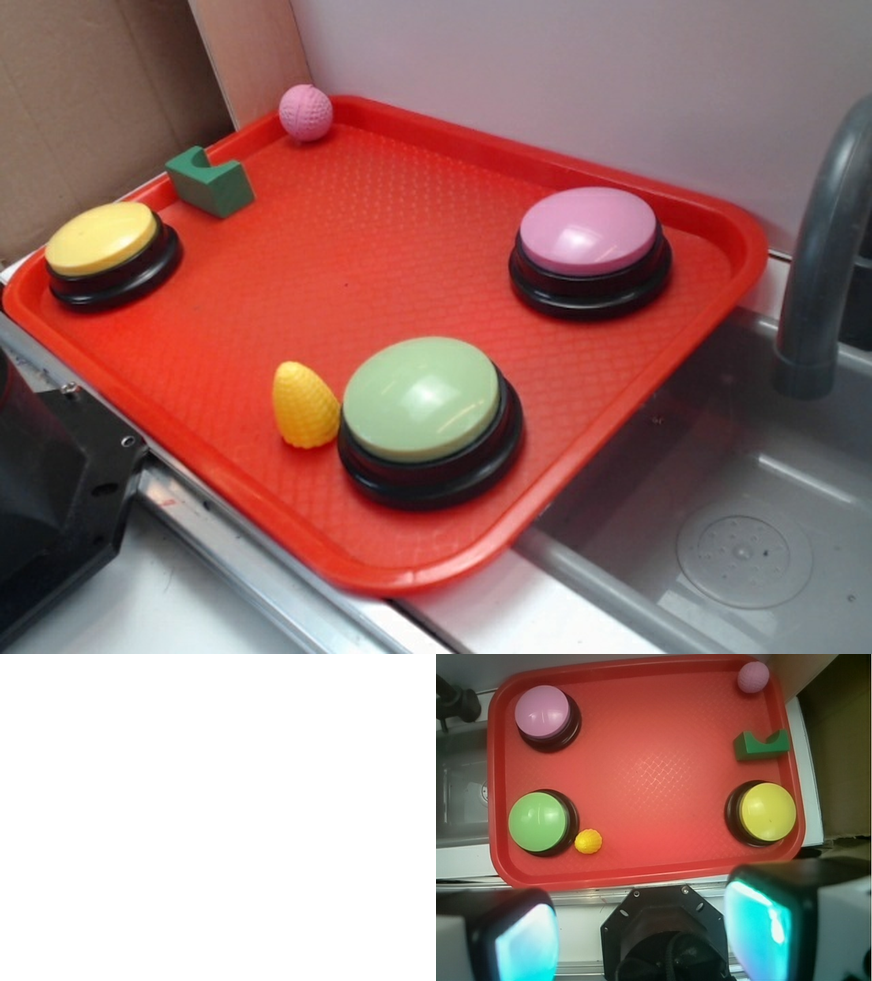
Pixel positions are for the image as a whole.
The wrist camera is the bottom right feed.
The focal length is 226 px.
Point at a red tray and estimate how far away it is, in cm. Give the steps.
Position in the image: (640, 790)
Edge pixels: (488, 785), (794, 756)
Size in pixels = sqrt((794 - 488)^2 + (785 - 756)^2) = 307 px
Physical size ≈ 42.2 cm
Depth = focal length * physical size / size in pixels = 226 * 42.2 / 307 = 31.1 cm
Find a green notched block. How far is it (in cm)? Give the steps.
Position in the image: (760, 745)
Edge pixels: (733, 746), (789, 743)
Size in pixels = sqrt((789 - 733)^2 + (746 - 743)^2) = 56 px
Physical size ≈ 7.1 cm
Depth = focal length * physical size / size in pixels = 226 * 7.1 / 56 = 28.7 cm
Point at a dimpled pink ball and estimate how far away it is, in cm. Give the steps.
Position in the image: (752, 677)
Edge pixels: (737, 677), (769, 677)
Size in pixels = 769 - 737 = 32 px
Physical size ≈ 4.2 cm
Depth = focal length * physical size / size in pixels = 226 * 4.2 / 32 = 29.7 cm
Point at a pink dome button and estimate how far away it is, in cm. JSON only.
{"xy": [542, 711], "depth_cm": 28.5}
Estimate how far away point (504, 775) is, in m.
0.306
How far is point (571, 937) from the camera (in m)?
0.294
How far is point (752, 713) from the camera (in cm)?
31.9
